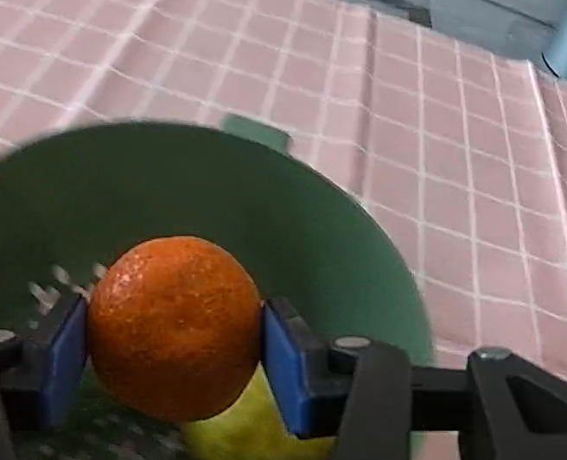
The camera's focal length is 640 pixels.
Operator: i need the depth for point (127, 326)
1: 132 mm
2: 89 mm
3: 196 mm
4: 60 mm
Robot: 1: 132 mm
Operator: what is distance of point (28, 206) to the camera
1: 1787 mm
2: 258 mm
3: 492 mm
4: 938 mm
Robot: 2: 258 mm
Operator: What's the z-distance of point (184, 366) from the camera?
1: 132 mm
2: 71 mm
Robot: 1: 132 mm
